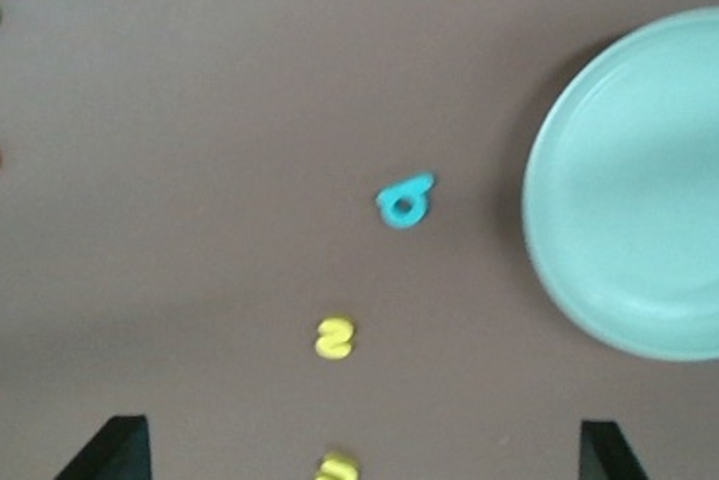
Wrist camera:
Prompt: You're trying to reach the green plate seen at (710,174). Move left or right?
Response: right

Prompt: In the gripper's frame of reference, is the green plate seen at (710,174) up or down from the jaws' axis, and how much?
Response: up 1.0 inches

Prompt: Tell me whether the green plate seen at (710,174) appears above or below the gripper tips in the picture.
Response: above

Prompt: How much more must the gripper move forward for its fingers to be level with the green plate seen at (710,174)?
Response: 10.3 inches

